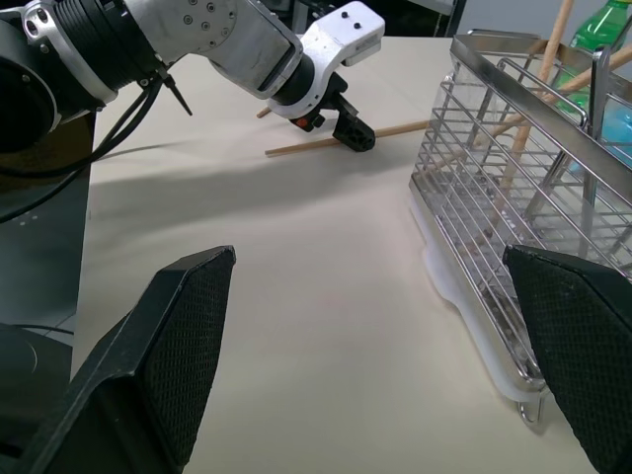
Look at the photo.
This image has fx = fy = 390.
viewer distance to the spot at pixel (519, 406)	22.5 centimeters
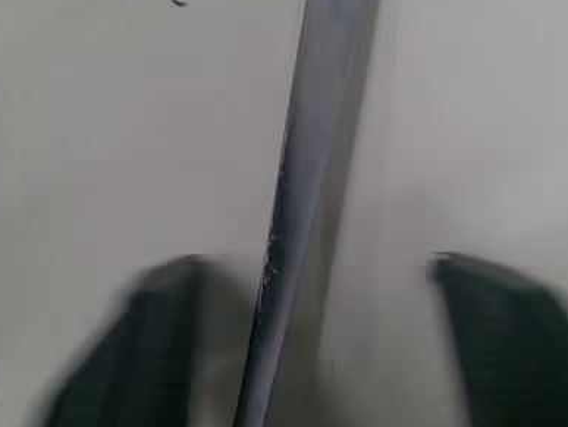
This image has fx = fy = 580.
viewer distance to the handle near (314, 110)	11.5 centimeters
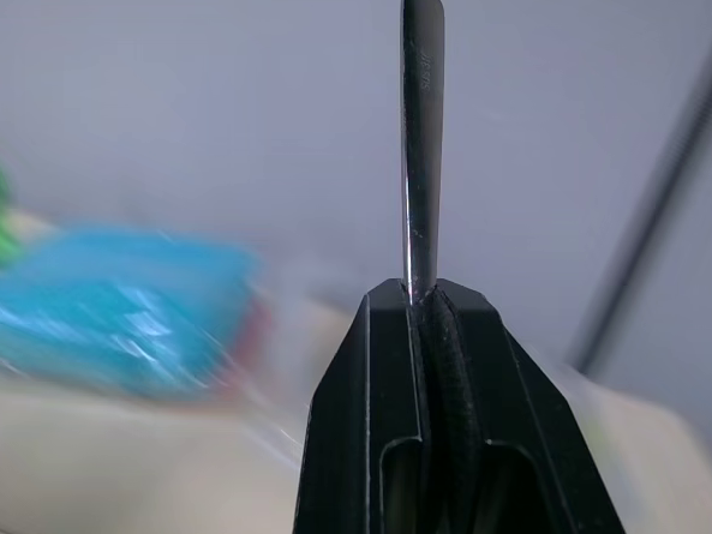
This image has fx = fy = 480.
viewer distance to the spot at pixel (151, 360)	35.3 centimeters
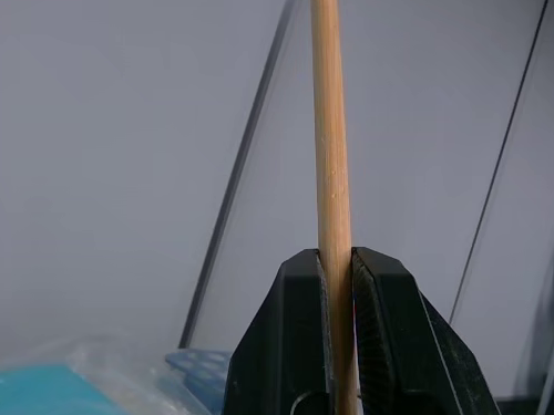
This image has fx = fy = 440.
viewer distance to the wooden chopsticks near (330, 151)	9.8 centimeters
